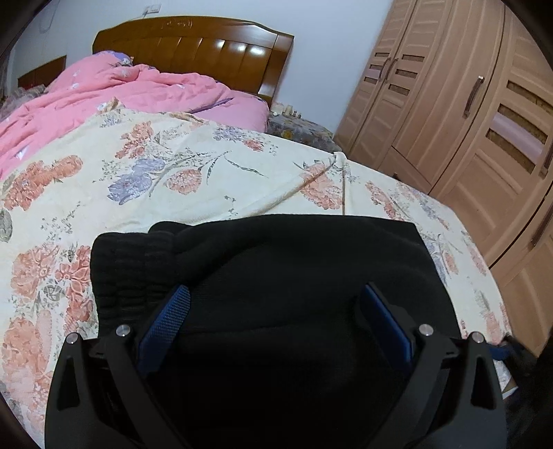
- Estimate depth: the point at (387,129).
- Roughly 100.8 cm.
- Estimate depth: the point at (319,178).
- Roughly 35.0 cm.
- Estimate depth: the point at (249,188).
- Roughly 27.2 cm.
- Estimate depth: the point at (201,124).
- Roughly 38.7 cm.
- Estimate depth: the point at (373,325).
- Roughly 8.9 cm.
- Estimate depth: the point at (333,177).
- Roughly 36.4 cm.
